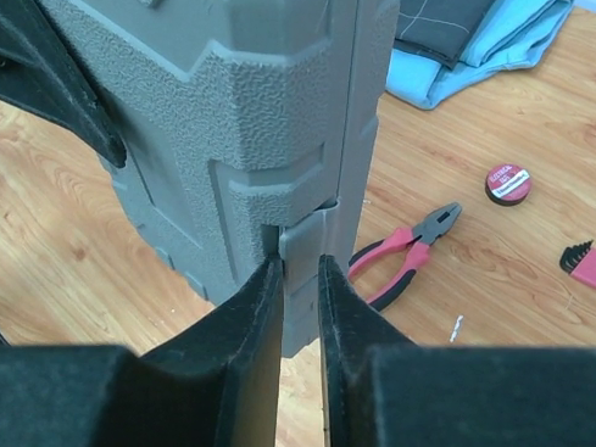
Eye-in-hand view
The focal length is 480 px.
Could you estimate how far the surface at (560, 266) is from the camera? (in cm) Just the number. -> 42.7
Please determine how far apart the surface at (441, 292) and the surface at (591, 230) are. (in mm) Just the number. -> 155
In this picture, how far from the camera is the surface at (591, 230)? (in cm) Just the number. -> 43.3
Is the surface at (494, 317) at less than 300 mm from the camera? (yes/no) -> no
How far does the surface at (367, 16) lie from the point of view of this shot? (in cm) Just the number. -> 10.3
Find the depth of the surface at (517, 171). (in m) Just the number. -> 0.462
